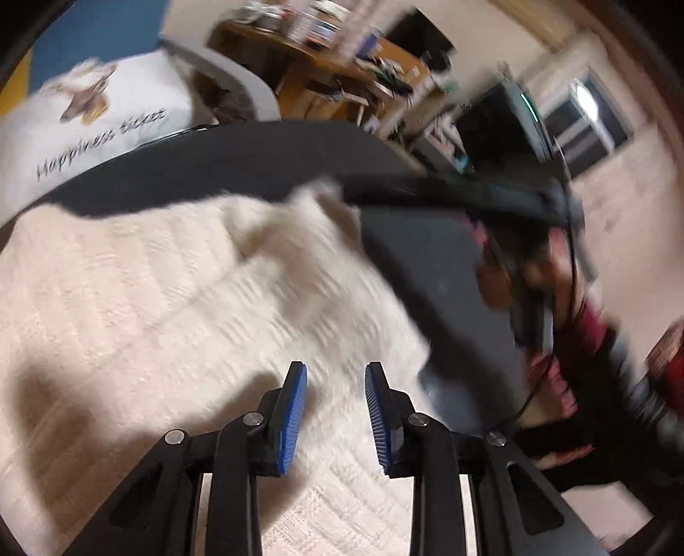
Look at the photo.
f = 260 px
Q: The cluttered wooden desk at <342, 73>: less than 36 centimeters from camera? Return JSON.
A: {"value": false}
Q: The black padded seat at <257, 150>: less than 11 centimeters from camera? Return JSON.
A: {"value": false}
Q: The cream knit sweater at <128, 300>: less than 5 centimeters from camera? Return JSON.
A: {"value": false}
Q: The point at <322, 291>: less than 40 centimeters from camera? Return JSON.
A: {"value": true}
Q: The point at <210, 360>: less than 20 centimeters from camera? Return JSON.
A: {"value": true}
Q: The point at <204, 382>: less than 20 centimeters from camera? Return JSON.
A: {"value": true}
